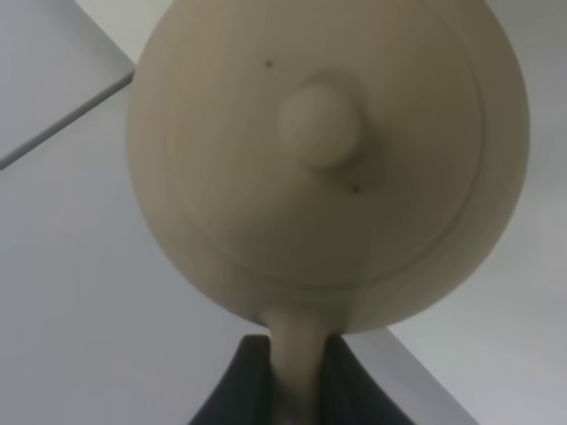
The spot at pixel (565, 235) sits 9.4 in from the camera.
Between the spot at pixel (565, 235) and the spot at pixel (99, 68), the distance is 10.1 in.
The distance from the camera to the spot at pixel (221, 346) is 12.2 in.
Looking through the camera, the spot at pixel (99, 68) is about 12.3 in away.
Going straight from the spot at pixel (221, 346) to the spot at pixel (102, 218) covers 3.9 in.
